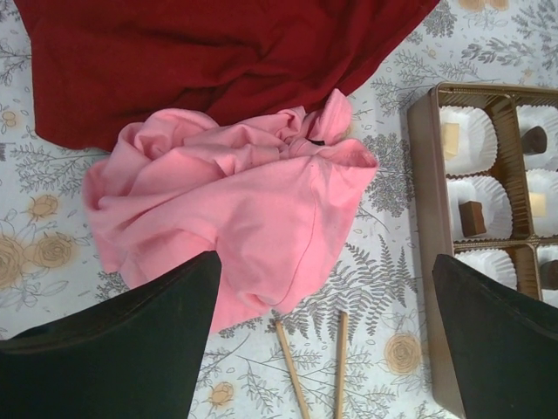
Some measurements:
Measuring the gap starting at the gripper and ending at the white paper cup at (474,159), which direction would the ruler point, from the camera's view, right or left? Right
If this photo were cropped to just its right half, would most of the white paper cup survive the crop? Yes
